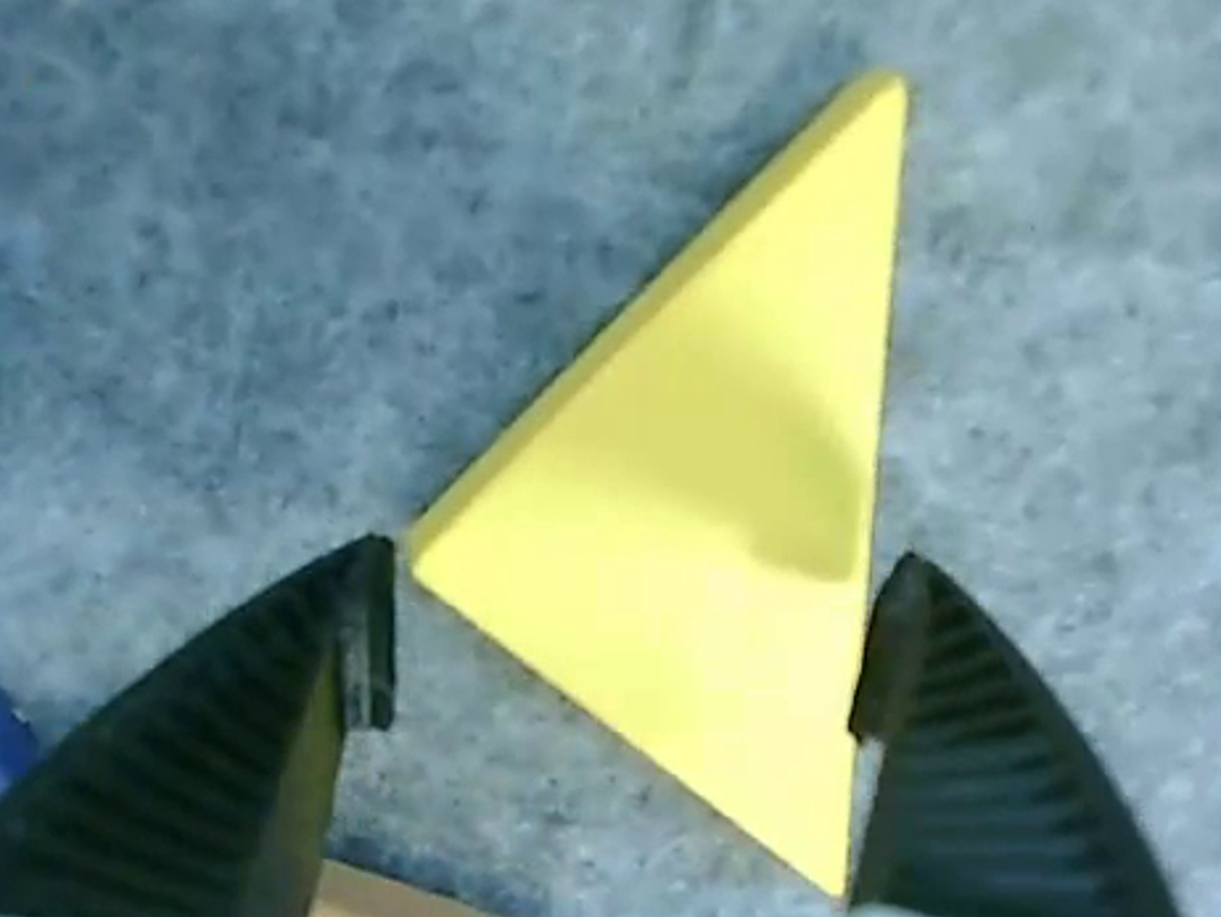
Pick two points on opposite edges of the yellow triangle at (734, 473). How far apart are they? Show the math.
Physical size ≈ 4.1 cm
Opposite edges: (488, 454), (873, 484)
Apparent size = √((873 − 488)² + (484 − 454)²) = 386 px
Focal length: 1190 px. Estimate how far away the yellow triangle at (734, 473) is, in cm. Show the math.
Distance from the camera = focal length × physical size ÷ apparent size = 1190 × 4.1 ÷ 386 = 12.6 cm
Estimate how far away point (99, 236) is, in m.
0.121
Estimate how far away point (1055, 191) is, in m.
0.124
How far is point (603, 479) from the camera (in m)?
0.124
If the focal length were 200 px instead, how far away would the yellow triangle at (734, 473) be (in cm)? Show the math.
Distance from the camera = focal length × physical size ÷ apparent size = 200 × 4.1 ÷ 386 = 2.1 cm
